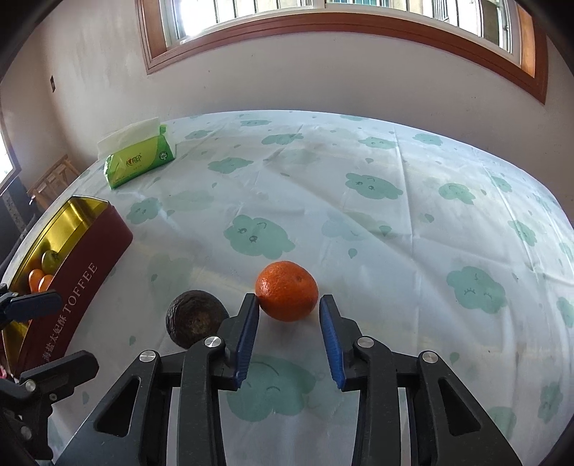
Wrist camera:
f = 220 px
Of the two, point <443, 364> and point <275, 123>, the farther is point <275, 123>.
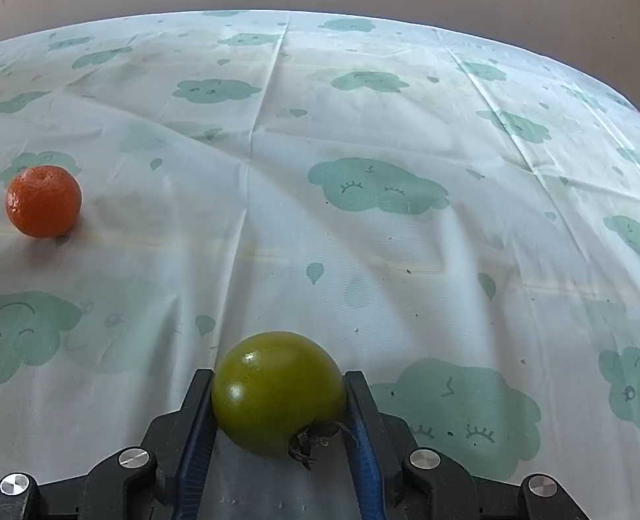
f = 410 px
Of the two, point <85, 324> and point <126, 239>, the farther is point <126, 239>.
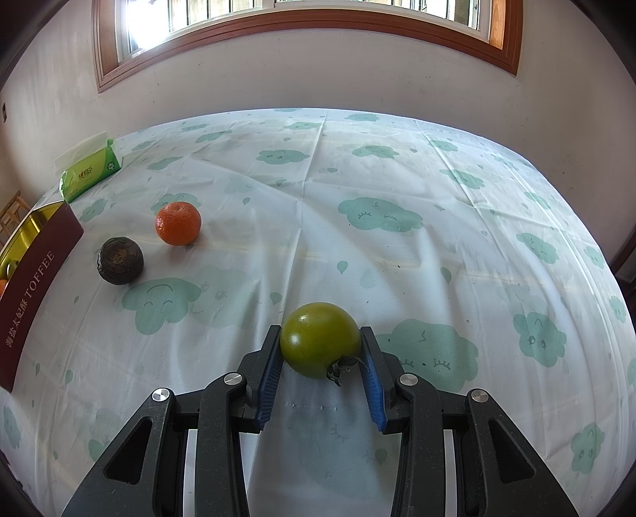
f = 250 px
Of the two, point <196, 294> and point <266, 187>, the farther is point <266, 187>.
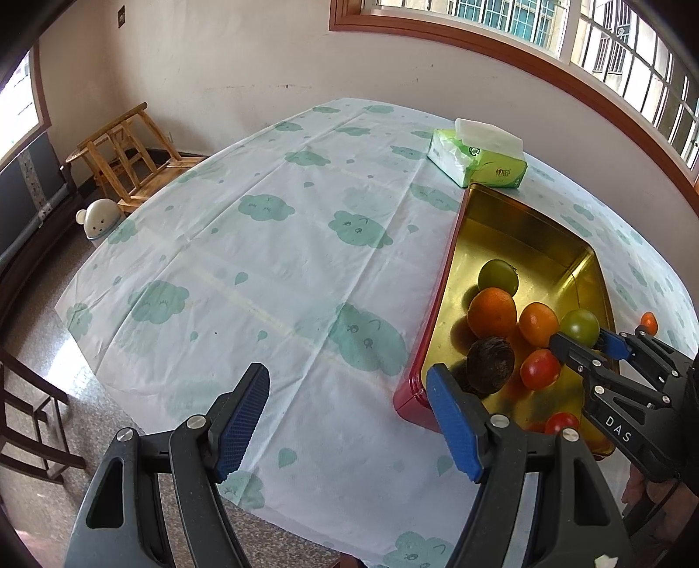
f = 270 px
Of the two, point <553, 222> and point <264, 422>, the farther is point <553, 222>.
